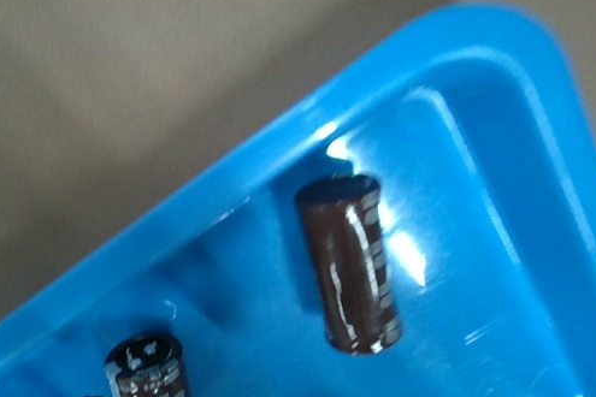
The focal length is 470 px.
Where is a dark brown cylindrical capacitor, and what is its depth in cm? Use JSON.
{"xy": [337, 207], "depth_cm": 14.6}
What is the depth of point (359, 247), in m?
0.153
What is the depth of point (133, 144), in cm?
16.4
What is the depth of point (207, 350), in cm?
19.8
